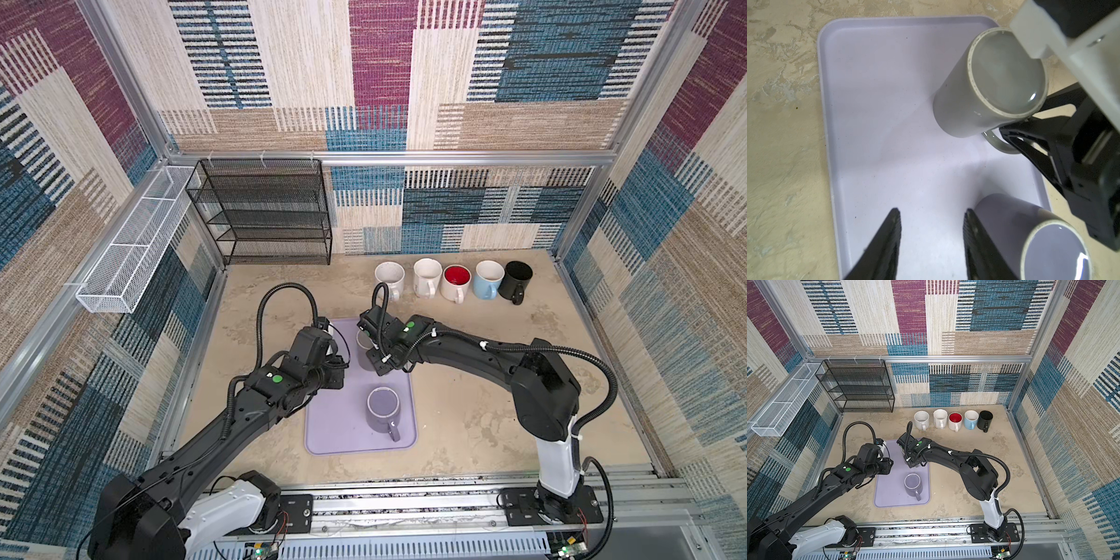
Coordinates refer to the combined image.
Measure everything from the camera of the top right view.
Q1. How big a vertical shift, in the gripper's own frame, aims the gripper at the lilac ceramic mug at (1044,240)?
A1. down 68 mm

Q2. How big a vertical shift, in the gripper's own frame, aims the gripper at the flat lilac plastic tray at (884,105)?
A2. up 2 mm

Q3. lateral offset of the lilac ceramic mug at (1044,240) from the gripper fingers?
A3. right 98 mm

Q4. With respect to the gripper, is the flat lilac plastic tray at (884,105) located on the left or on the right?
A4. left

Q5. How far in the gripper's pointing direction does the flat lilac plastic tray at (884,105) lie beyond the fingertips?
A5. 151 mm

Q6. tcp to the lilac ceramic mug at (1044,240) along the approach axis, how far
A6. 28 mm

